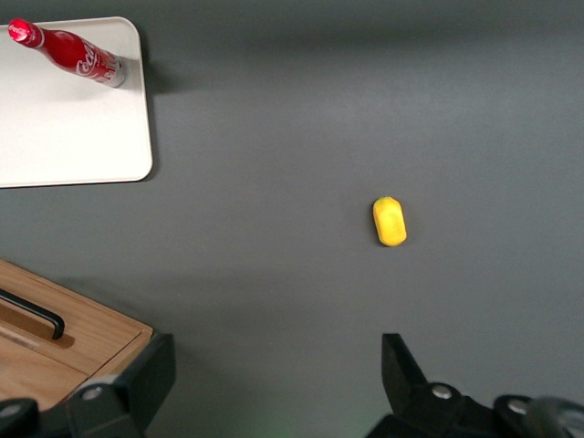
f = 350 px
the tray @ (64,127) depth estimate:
60.9 centimetres
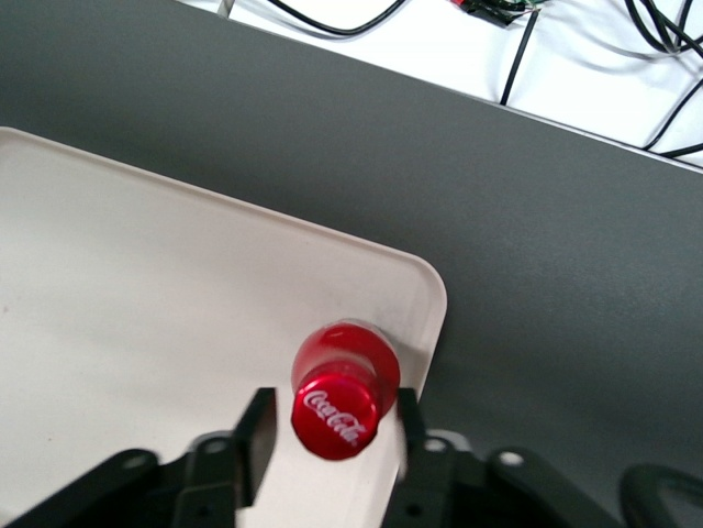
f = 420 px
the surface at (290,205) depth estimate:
31.9 centimetres
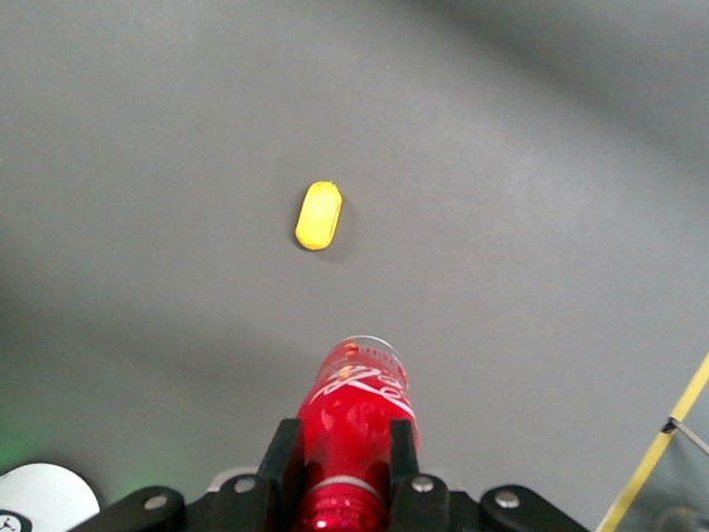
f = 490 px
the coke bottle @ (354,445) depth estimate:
14.1 centimetres
